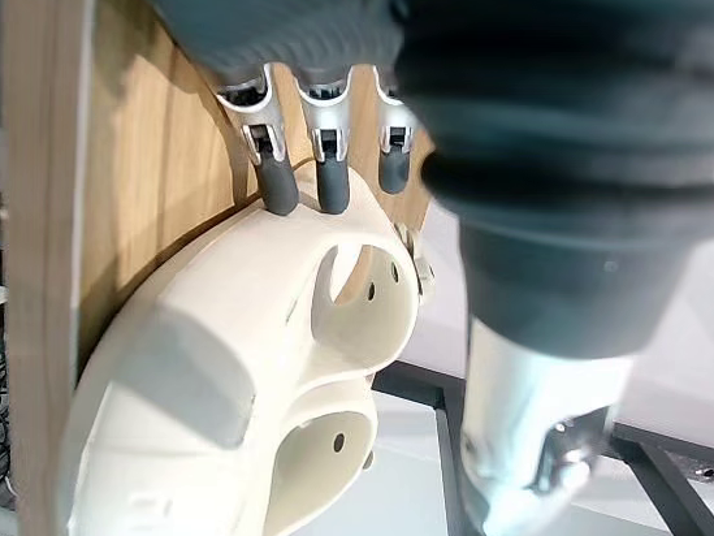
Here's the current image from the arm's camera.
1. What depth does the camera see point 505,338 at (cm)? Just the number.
6.8
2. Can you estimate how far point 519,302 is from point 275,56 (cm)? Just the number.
6.0
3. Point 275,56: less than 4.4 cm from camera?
no
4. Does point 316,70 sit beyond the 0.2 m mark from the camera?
no
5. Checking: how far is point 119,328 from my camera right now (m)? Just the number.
0.078
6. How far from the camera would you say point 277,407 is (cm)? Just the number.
12.7
